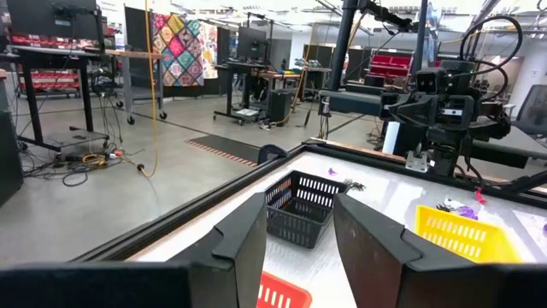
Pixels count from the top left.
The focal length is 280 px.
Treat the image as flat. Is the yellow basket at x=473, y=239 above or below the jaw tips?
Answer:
Below.
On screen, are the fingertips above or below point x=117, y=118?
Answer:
Below.
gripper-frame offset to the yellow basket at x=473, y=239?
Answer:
Right: 0.275 metres / down: 0.191 metres / forward: 0.236 metres.
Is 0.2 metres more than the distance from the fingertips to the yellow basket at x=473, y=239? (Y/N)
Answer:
N.
